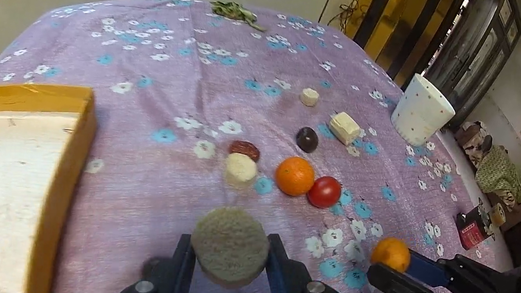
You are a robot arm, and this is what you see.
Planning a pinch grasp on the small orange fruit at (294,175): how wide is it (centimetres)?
3.4 cm
